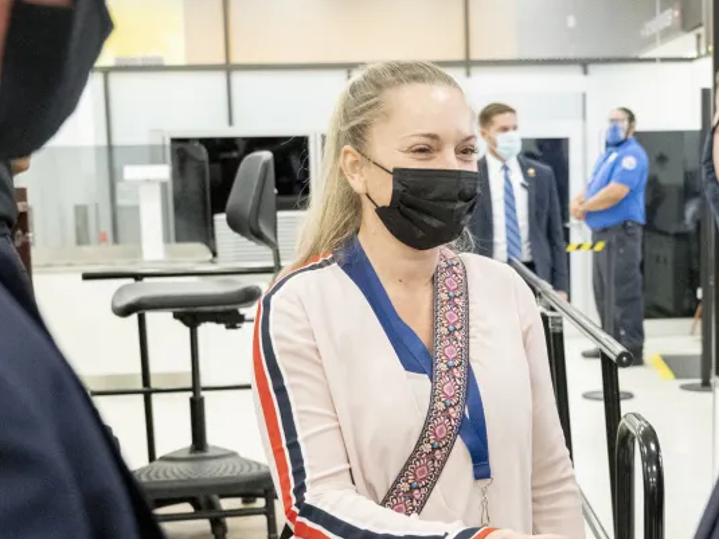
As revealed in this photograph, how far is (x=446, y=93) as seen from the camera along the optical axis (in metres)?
1.93

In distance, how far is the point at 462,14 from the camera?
12413mm

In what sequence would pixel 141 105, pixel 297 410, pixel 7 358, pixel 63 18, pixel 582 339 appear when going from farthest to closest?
1. pixel 141 105
2. pixel 582 339
3. pixel 297 410
4. pixel 63 18
5. pixel 7 358

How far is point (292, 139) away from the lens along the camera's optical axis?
1032cm

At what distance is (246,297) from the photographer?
15.2 feet

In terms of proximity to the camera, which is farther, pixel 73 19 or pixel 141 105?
pixel 141 105

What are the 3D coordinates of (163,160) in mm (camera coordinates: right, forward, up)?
(-1753, 11253, 971)

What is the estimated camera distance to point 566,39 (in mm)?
12287

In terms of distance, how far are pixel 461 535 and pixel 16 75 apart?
0.95 m

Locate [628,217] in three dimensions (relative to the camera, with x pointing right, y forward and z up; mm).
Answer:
(1957, 8662, 382)

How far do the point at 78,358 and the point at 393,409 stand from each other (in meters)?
8.37

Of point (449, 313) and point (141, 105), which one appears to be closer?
point (449, 313)

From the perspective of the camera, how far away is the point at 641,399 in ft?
25.6

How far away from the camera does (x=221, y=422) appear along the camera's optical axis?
753 cm

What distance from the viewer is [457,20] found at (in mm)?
12430

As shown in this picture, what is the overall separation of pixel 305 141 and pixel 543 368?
8707 millimetres

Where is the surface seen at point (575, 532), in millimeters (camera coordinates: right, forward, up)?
(329, 1792, -401)

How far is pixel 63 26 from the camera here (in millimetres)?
764

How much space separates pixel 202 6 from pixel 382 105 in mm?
10860

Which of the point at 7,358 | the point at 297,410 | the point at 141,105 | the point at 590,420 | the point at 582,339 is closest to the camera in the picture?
the point at 7,358

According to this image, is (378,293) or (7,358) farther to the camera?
(378,293)

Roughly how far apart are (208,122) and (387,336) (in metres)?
11.0

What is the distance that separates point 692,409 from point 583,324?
5.36 m
